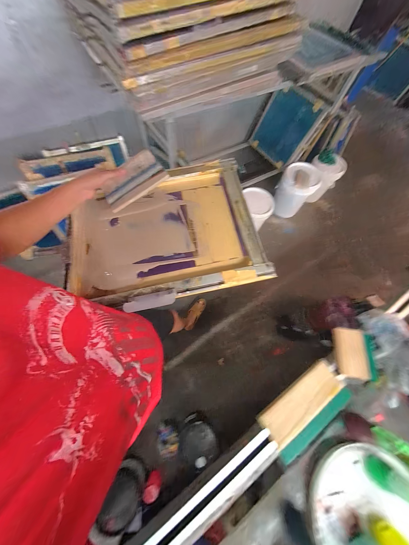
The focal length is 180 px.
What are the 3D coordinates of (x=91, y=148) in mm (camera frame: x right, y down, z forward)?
(-721, -793, 1146)

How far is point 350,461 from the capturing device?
19.57 inches

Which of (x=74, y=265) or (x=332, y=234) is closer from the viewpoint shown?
(x=74, y=265)

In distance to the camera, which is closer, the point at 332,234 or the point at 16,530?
the point at 16,530

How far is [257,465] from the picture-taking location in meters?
0.483

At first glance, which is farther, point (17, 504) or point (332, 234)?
point (332, 234)

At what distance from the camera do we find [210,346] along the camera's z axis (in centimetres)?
142.5

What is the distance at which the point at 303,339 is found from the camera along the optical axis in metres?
1.369

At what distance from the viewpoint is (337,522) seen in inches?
17.54

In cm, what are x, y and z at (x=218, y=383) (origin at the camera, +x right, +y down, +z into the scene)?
(9.4, 76.9, 125.1)

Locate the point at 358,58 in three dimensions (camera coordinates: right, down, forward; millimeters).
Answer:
(884, -1228, 1035)

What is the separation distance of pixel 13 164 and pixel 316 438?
182.1 cm

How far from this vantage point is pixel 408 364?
0.541 meters

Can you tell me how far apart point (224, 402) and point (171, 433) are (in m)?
0.350

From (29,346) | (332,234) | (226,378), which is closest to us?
(29,346)

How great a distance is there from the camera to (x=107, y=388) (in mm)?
256

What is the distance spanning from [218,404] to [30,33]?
1.993m

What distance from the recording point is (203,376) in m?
1.291

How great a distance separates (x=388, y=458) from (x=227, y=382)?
0.882 metres

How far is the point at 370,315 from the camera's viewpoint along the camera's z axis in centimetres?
62.0

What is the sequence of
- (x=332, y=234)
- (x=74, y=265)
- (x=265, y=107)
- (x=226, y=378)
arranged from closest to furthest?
1. (x=74, y=265)
2. (x=226, y=378)
3. (x=265, y=107)
4. (x=332, y=234)

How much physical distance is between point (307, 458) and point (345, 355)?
1.042 ft

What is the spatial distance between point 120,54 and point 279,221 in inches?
63.84
